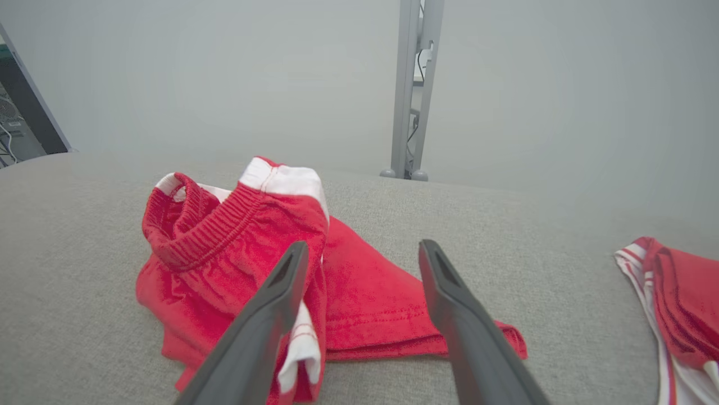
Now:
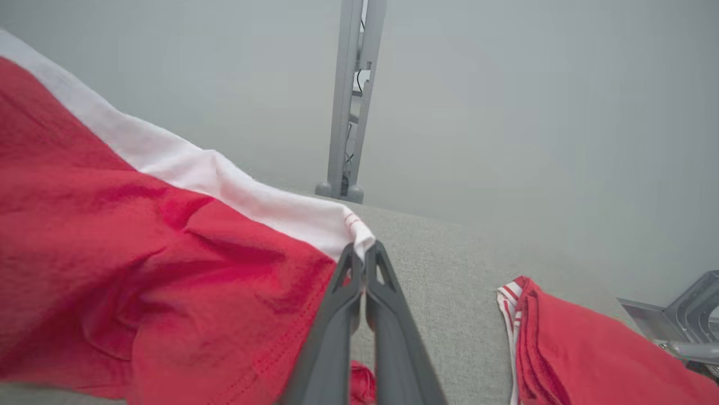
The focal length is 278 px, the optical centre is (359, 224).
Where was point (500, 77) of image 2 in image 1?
[575, 36]
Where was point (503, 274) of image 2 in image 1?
[615, 238]
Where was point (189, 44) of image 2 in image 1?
[255, 51]
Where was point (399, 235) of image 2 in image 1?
[494, 208]
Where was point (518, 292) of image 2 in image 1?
[641, 254]
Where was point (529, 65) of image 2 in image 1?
[607, 18]
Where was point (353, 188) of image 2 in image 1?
[416, 173]
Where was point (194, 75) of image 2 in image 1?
[261, 79]
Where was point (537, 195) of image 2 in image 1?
[623, 160]
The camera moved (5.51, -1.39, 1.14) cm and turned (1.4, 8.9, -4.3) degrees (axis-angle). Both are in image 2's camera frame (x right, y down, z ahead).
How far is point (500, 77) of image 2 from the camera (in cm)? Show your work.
In image 1: (575, 36)
Lens distortion: too large to triangulate
Depth ≈ 49.3 cm
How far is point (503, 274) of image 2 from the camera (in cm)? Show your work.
In image 1: (615, 238)
Lens distortion: too large to triangulate
Depth ≈ 28.8 cm
